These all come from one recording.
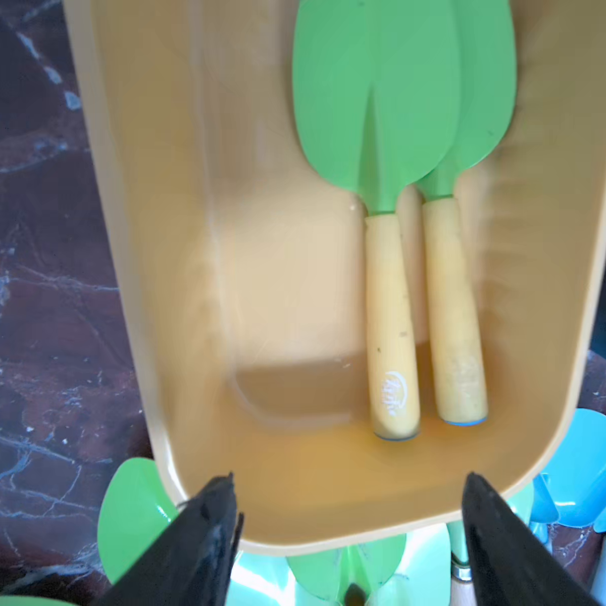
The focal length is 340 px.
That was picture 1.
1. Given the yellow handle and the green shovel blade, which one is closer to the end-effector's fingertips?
the yellow handle
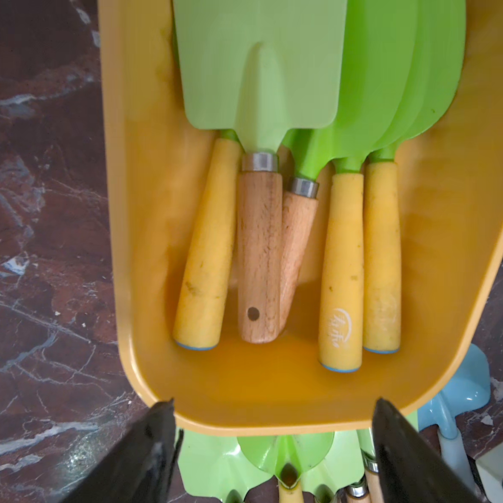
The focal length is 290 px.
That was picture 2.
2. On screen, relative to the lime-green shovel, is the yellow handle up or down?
down
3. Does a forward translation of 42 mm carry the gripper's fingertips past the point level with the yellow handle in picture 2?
no
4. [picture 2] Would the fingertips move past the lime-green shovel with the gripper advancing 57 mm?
no
